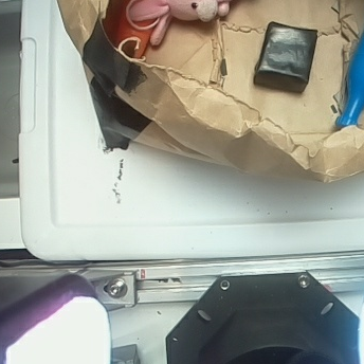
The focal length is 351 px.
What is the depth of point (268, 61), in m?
0.267
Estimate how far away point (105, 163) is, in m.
0.286
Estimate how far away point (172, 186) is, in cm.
28.3
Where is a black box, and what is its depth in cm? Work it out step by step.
Position in the image: (286, 54)
Edge pixels: (278, 90), (291, 27)
Apparent size = sqrt((291 - 278)^2 + (90 - 27)^2) = 64 px
Actual size: about 4.9 cm
Depth = focal length * actual size / apparent size = 351 * 4.9 / 64 = 26.9 cm
